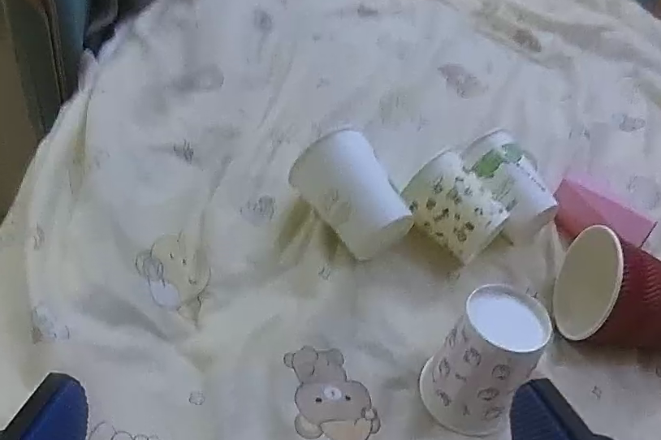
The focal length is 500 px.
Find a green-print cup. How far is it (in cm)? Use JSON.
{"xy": [454, 209], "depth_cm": 35.8}
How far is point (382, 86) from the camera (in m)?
0.56
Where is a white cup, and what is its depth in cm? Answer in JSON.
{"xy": [341, 176], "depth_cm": 35.3}
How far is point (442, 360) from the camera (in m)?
0.28
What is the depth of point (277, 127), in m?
0.48
